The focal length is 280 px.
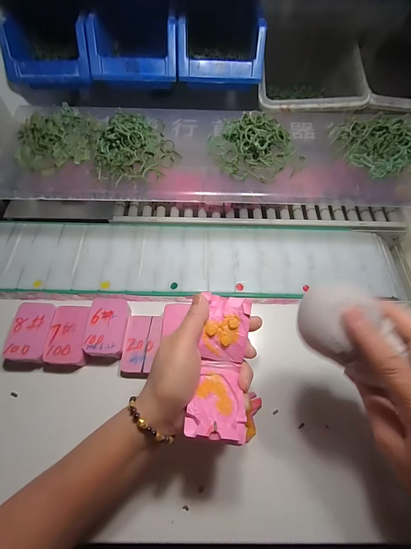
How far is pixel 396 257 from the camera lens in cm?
46.4

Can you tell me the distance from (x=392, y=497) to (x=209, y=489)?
19.5 centimetres

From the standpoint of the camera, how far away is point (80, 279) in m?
0.398

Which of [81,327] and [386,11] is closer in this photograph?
[81,327]

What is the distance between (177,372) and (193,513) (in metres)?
0.169

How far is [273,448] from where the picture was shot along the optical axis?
31.5cm

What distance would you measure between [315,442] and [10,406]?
494 mm

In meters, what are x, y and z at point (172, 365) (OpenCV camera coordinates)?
(-0.028, 0.079, 0.238)

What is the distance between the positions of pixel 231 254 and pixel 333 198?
0.708 ft

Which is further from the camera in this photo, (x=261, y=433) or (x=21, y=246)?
(x=21, y=246)

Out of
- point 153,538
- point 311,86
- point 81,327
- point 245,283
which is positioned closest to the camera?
point 153,538

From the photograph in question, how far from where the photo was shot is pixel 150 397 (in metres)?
0.237

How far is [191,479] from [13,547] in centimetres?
15.8

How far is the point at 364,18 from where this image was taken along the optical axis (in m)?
0.489

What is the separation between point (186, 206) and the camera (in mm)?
460

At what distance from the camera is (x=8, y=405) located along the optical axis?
0.478 meters

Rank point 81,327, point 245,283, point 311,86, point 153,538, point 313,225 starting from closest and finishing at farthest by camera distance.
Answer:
point 153,538 → point 81,327 → point 245,283 → point 313,225 → point 311,86

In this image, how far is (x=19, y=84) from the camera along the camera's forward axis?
1.421 ft

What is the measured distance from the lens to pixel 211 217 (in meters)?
0.468

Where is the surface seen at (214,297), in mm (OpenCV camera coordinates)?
(10, 25, 296)

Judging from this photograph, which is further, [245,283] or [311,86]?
[311,86]

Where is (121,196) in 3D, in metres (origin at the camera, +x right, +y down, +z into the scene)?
(-0.108, -0.101, 0.357)

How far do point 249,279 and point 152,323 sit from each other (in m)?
0.151
